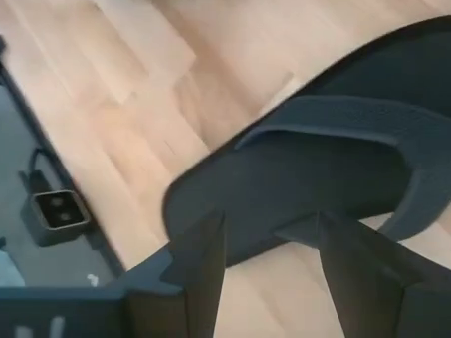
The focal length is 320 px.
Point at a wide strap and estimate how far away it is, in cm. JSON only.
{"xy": [434, 139], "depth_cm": 17.5}
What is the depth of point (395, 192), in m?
0.202
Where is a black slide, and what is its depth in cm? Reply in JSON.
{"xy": [329, 163], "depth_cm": 21.6}
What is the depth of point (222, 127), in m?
0.272
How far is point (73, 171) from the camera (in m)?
0.351
